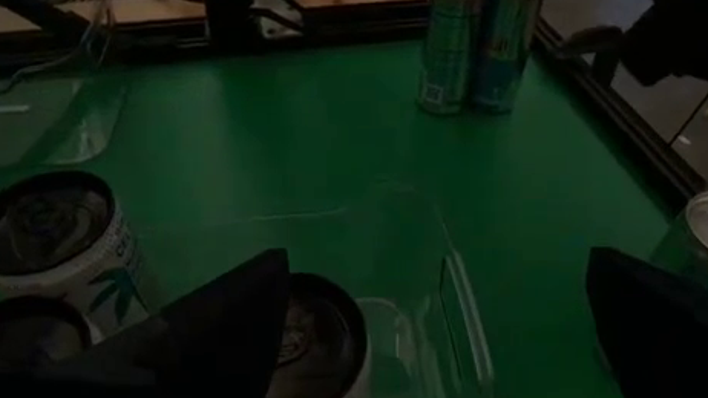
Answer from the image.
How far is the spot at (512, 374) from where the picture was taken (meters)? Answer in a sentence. It's roughly 0.32 m from the lens.
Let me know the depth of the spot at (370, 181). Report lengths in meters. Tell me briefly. Approximately 0.45 m.
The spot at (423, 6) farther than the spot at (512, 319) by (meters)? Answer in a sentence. The spot at (423, 6) is 0.32 m farther back.
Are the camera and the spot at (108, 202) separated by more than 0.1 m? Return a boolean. true
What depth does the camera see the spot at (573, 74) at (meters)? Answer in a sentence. I'd estimate 0.55 m.
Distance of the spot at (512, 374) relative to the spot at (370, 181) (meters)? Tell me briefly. ~0.20 m
